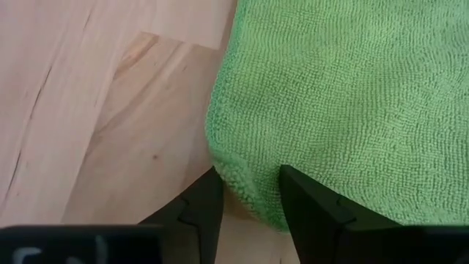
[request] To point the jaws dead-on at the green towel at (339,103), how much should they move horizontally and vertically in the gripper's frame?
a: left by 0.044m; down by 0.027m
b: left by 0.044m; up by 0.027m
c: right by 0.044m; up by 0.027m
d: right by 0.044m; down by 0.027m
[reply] c: right by 0.044m; up by 0.027m
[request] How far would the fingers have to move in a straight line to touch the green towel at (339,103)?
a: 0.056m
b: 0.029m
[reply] a: 0.056m
